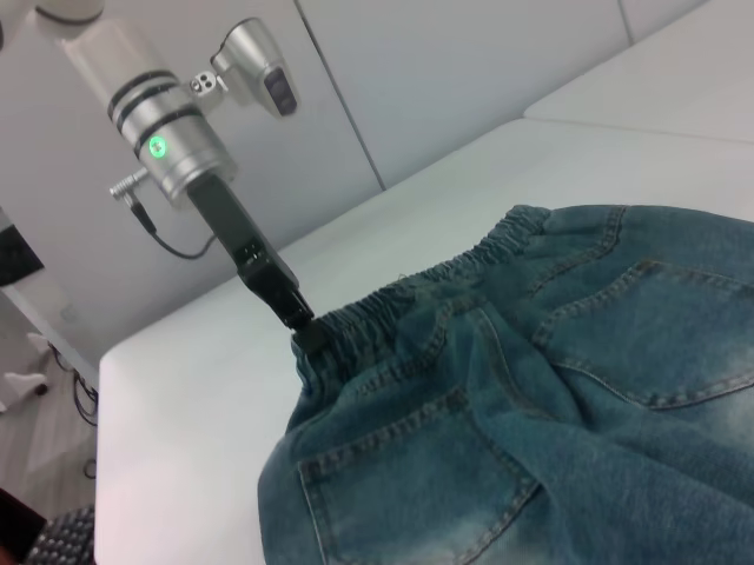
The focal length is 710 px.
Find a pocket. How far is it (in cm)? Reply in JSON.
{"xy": [420, 491], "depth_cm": 39.2}
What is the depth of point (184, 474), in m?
0.531
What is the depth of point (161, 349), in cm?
78.0
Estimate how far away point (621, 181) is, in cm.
63.2
